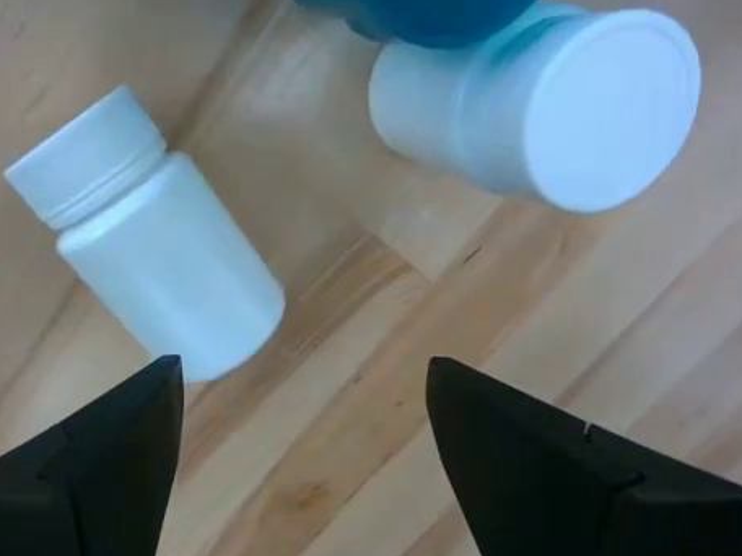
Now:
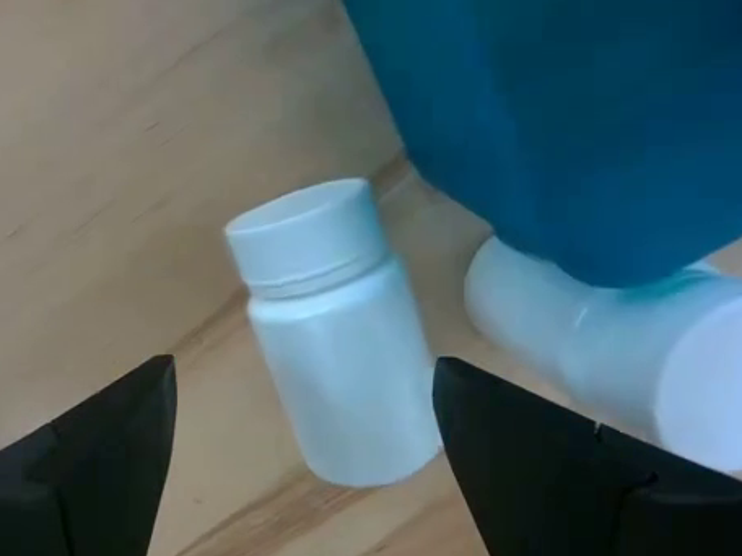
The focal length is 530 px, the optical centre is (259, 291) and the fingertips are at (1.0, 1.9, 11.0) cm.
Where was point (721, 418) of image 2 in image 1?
[598, 157]
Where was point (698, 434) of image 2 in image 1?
[577, 182]
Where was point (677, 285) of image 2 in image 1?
[538, 33]
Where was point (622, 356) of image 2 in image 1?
[496, 118]
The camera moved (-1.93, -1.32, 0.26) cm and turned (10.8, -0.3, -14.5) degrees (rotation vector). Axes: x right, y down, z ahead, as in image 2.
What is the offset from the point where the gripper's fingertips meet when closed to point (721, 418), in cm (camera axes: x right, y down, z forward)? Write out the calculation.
Match in image 1: (598, 157)
Lens distortion: small
With the camera's turn undone = (598, 157) rotated by (-10.8, 0.3, 14.5) degrees = (607, 346)
Disparity in x = 607 - 721 = -114 px
Pixels from centre = 607 - 259 = 348 px
Depth = (focal length · move right - pixels from centre · move ahead) / disparity = (530 · (-1.93) - 348 · 0.26) / (-114) = (-1022.9 - 90.48) / (-114) = -1113.38 / (-114) = 9.8 cm
Right of the camera = (x - centre x) · depth / focal length = (721 - 259) · 9.8 / 530 = 8.5 cm
Down from the camera = (y - centre y) · depth / focal length = (418 - 291) · 9.8 / 530 = 2.3 cm
From the fingertips = (right, down, depth) - fingertips = (8.5, 2.3, 9.8) - (1.0, 1.9, 11.0) = (7.5, 0.4, -1.2) cm
Between the fingers? no
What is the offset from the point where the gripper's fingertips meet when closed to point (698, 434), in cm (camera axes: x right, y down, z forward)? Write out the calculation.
Match in image 1: (577, 182)
Lens distortion: small
With the camera's turn undone = (577, 182) rotated by (-10.8, 0.3, 14.5) degrees = (583, 365)
Disparity in x = 583 - 698 = -115 px
Pixels from centre = 583 - 259 = 324 px
Depth = (focal length · move right - pixels from centre · move ahead) / disparity = (530 · (-1.93) - 324 · 0.26) / (-115) = (-1022.9 - 84.24) / (-115) = -1107.14 / (-115) = 9.6 cm
Right of the camera ≈ 8.1 cm
Down from the camera ≈ 2.6 cm
From the fingertips = (right, down, depth) - fingertips = (8.1, 2.6, 9.6) - (1.0, 1.9, 11.0) = (7.1, 0.7, -1.4) cm
Between the fingers? no
